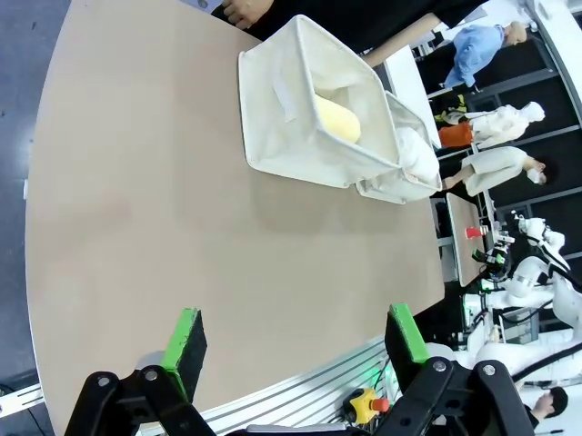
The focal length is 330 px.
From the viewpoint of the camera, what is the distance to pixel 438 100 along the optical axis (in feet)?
13.23

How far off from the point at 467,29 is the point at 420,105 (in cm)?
110.7

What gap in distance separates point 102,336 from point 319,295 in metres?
0.35

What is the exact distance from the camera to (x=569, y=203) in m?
3.18

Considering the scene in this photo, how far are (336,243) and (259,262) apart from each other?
0.657ft

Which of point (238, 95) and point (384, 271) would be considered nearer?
point (238, 95)

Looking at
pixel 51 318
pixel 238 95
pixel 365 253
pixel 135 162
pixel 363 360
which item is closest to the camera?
pixel 51 318

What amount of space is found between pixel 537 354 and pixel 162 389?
97.3cm

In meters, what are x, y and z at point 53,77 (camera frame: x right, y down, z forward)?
(-0.262, -0.161, 0.272)

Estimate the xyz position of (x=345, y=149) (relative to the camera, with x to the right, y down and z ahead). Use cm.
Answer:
(7.9, -10.7, 46.5)

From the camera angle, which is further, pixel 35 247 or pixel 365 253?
pixel 365 253

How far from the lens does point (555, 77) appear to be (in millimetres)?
3230

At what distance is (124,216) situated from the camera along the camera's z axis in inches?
12.63

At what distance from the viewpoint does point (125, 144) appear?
13.18 inches

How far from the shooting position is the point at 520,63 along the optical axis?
11.655ft

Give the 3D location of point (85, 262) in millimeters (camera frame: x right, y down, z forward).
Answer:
(-201, 38, 278)

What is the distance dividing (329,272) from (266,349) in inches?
7.76

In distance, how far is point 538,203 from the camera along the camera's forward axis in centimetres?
351.4

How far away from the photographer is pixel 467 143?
2.94 metres

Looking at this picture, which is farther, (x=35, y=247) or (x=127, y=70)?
(x=127, y=70)

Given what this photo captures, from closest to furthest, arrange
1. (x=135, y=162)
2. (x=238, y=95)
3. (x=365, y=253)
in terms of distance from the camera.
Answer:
(x=135, y=162)
(x=238, y=95)
(x=365, y=253)

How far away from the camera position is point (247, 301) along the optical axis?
424 mm

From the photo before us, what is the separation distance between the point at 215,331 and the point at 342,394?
553 mm
